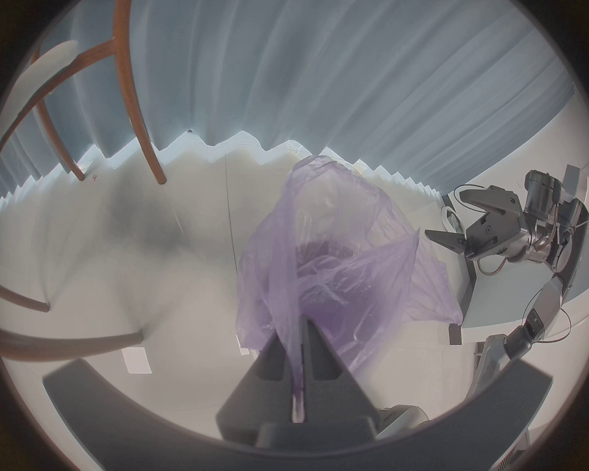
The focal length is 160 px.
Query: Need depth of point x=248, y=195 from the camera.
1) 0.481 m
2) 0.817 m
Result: 1) 0.481 m
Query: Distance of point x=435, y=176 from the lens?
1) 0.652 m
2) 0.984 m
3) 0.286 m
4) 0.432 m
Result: 2) 0.984 m
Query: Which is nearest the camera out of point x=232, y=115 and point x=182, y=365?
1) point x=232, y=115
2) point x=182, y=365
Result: 2) point x=182, y=365
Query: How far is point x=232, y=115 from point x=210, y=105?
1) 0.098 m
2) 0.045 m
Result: 1) 0.098 m
